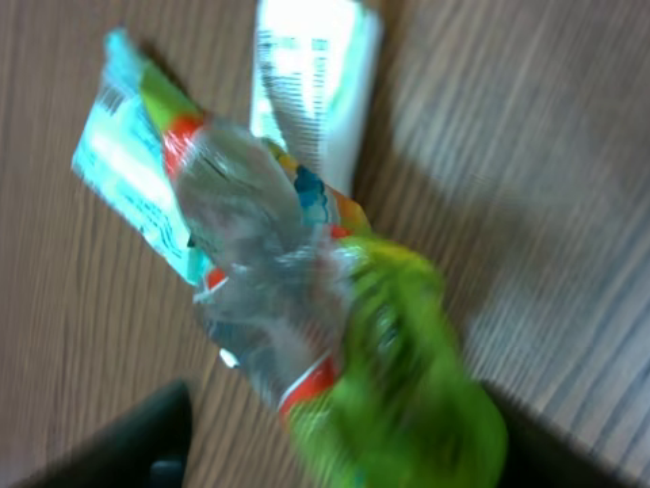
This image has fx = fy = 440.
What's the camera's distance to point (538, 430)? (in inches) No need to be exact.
approx. 3 inches
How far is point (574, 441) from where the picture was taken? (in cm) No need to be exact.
approx. 19 centimeters
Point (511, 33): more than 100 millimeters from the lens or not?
yes
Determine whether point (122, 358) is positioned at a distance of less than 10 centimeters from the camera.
no
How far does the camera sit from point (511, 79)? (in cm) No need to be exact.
approx. 18 centimeters
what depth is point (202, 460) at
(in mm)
approx. 282 millimeters
